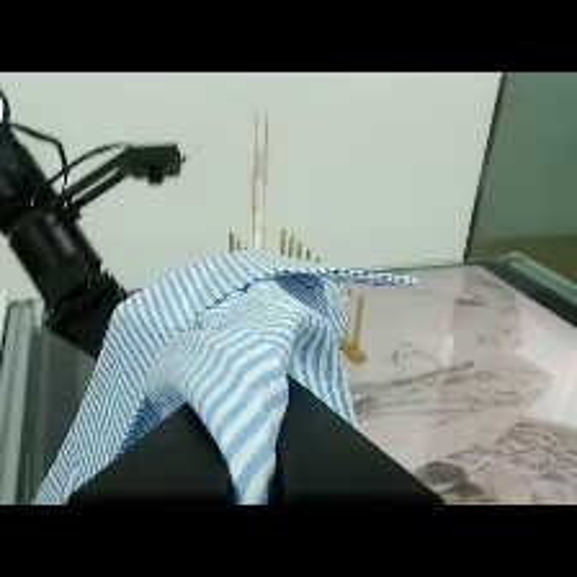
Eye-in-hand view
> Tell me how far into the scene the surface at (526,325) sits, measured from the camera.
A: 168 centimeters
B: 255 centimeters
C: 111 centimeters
C
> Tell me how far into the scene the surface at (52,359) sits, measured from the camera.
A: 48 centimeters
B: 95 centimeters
B
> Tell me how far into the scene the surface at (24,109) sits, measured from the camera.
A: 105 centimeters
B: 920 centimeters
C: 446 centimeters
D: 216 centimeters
A
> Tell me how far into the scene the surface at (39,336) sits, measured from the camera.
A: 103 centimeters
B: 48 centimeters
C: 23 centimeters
A
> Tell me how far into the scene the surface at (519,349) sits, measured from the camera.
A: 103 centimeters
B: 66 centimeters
A
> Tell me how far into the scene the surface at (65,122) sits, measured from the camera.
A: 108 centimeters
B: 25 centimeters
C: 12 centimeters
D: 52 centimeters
A
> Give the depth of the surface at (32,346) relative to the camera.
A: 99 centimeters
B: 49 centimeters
A
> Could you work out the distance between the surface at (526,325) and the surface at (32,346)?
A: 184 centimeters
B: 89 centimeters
B
